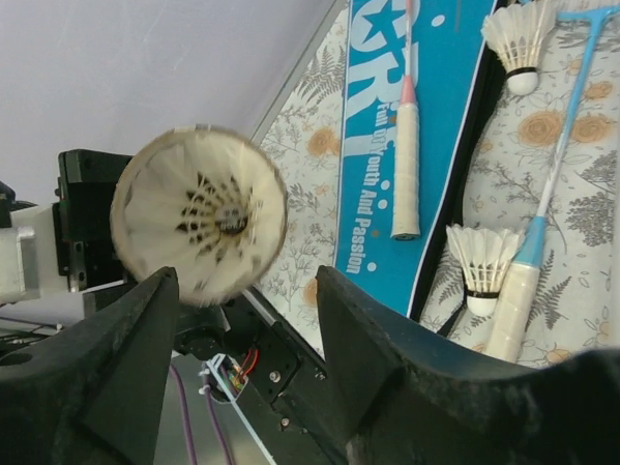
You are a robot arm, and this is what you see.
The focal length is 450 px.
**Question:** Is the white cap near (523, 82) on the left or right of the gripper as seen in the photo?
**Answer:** right

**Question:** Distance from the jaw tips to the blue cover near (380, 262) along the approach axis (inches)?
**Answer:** roughly 8.2 in

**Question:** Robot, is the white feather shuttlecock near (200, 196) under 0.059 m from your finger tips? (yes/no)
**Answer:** yes

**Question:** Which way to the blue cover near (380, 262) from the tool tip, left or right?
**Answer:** right

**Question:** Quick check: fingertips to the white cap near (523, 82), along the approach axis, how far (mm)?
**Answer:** roughly 316 mm

